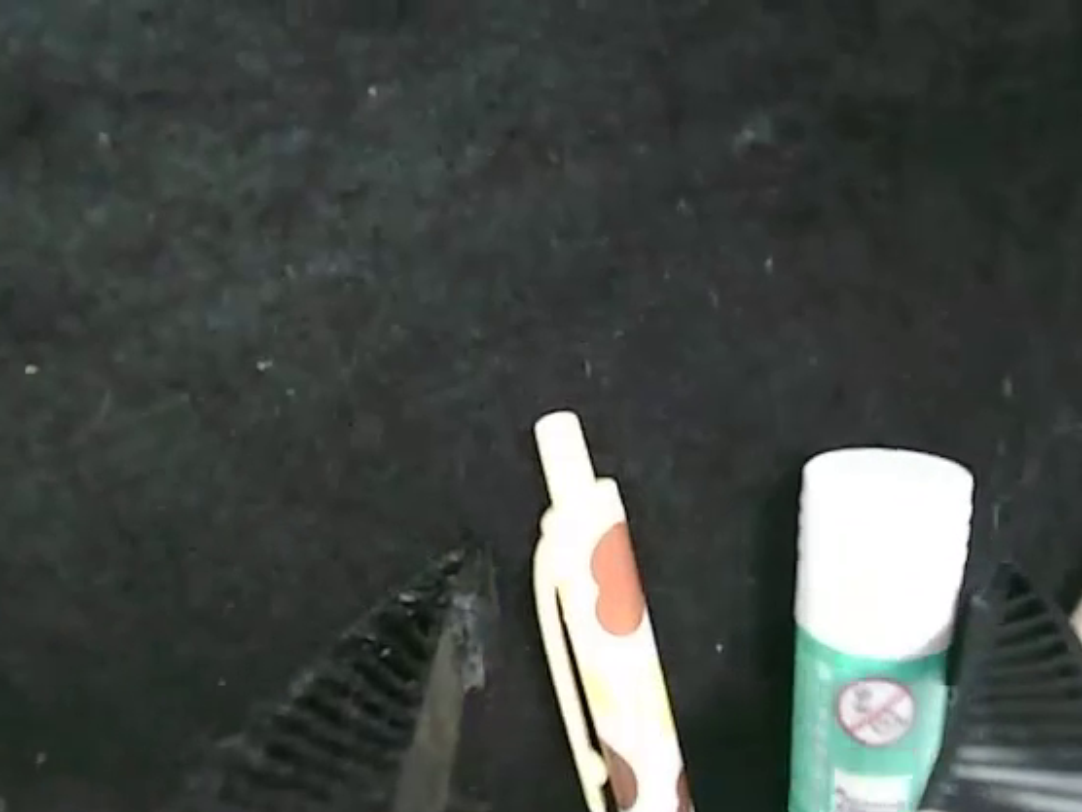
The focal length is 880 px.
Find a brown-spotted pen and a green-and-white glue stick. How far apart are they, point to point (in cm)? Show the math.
Brown-spotted pen: at (615, 723), depth ~ 12.3 cm
Green-and-white glue stick: at (868, 664), depth ~ 11.3 cm
Offset across the image ~ 3.3 cm
Depth offset = 12.3 - 11.3 = 1.0 cm
Straight-line distance = sqrt(offset across the image**2 + depth offset**2) = sqrt(3.3**2 + 1.0**2) = 3.4 cm
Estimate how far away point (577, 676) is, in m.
0.126
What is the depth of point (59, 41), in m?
0.100
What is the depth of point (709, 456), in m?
0.119
